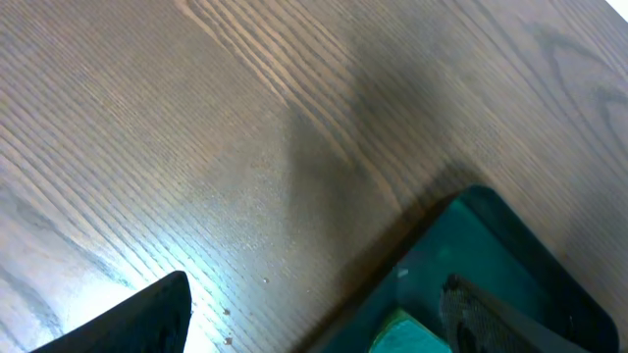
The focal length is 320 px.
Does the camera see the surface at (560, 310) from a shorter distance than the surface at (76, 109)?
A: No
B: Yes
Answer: A
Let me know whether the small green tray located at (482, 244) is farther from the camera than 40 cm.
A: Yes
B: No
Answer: B
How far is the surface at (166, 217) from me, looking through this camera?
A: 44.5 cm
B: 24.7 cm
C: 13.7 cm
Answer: B
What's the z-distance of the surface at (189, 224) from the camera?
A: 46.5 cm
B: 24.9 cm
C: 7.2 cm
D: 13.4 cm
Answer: B
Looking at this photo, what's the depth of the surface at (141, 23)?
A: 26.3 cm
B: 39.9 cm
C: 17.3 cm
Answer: A
